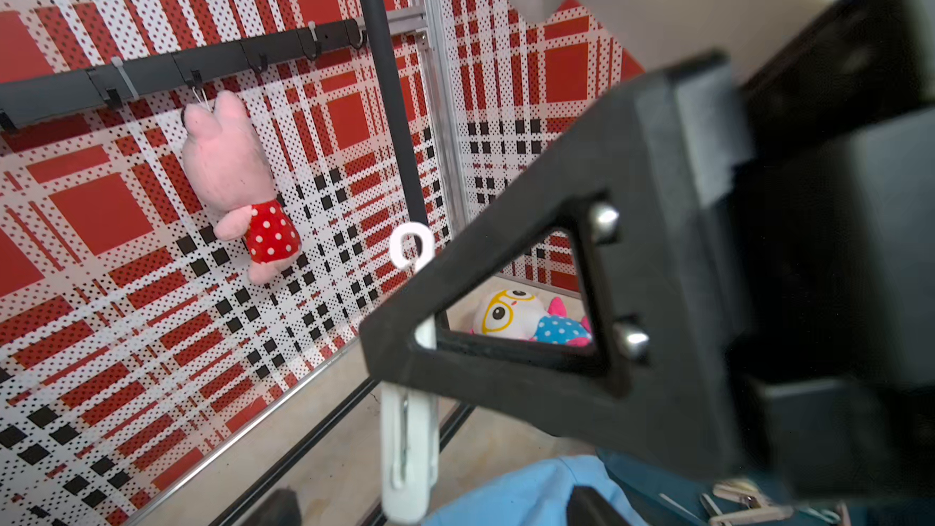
The lateral and vertical move bringing the gripper in line with the white clothespin seen at (x=409, y=416) is 0.6 cm to the left and 1.9 cm up.
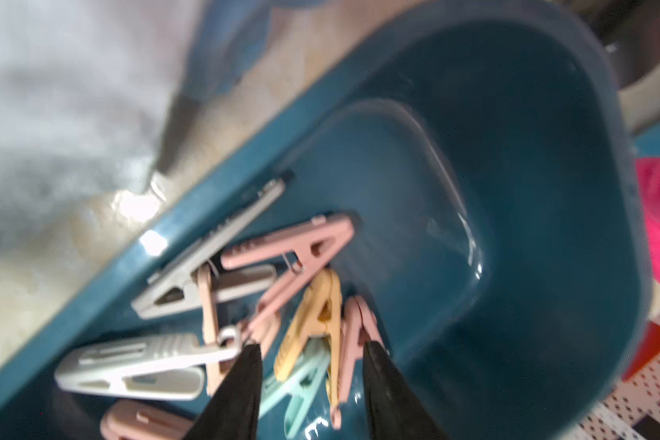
The lateral and vertical move bringing the gripper in line with the blue tray seen at (x=457, y=136) is 6.3 cm to the right and 6.5 cm up.
